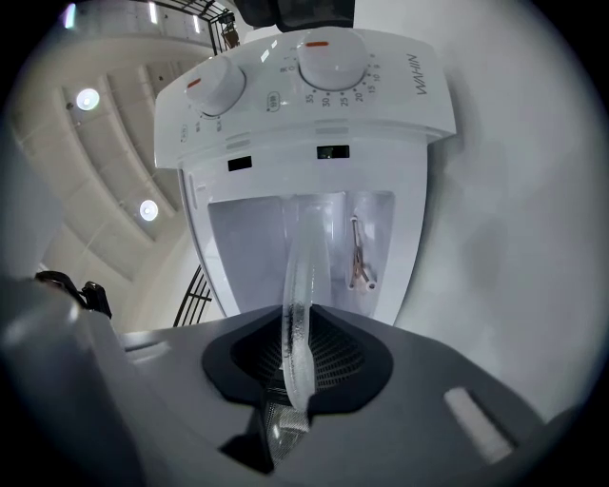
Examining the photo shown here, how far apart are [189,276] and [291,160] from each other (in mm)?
3802

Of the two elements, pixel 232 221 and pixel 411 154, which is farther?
pixel 232 221

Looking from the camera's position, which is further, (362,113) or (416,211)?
(416,211)

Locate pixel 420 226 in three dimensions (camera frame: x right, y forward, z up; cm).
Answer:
(10.9, 11.5, 1.3)

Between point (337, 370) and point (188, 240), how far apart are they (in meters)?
4.66

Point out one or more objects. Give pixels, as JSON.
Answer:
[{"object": "control panel", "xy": [305, 76]}, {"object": "clear glass turntable plate", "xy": [307, 267]}]

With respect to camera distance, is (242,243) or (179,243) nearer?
(242,243)

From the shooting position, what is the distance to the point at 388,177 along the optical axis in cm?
10.1

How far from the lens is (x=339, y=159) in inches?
3.94

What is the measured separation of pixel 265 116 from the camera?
0.222 feet

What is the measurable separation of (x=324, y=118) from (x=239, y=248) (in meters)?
0.17

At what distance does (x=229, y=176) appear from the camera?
0.11 m

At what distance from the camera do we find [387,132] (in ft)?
0.26

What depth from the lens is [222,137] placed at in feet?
0.25

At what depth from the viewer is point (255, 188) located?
0.12 m

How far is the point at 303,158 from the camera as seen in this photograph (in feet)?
0.34

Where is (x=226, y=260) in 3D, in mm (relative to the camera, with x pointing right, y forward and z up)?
(-91, 155, -23)

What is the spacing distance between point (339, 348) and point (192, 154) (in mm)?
170
